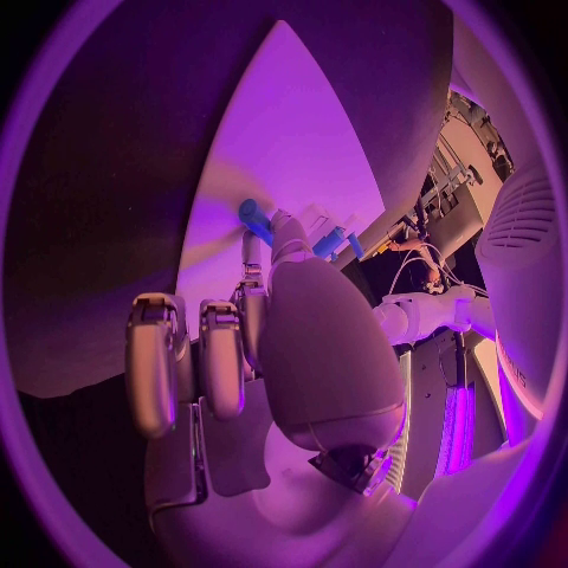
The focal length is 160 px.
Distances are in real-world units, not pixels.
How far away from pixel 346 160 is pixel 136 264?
0.176 m

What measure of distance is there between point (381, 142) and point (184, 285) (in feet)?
0.734

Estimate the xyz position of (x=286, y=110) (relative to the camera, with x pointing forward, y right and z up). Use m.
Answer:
(0.062, 0.004, 0.070)

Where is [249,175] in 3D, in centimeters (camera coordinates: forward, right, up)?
(8.5, -1.8, 5.1)

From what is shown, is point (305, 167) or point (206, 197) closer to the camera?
point (206, 197)

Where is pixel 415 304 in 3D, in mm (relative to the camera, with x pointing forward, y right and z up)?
(336, 368, -46)

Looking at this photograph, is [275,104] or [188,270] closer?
[275,104]

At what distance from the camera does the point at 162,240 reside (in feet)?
0.285

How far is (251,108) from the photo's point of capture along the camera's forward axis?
0.177 feet

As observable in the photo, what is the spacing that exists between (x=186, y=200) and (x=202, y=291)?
0.348 feet

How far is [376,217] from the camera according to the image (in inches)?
12.45

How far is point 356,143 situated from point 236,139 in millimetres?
99

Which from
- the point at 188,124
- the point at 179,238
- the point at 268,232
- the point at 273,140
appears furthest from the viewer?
the point at 268,232

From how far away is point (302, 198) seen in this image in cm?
13.0

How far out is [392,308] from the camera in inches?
13.06

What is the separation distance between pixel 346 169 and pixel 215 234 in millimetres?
122

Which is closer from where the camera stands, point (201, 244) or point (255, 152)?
point (255, 152)

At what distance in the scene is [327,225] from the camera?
0.541 ft

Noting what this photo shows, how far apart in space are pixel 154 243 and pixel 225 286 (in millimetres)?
110

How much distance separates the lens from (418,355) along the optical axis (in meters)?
2.216

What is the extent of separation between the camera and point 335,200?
162 millimetres

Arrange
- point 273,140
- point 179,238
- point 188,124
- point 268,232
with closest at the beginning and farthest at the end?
point 188,124 → point 273,140 → point 179,238 → point 268,232

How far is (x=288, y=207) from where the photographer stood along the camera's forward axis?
132 millimetres
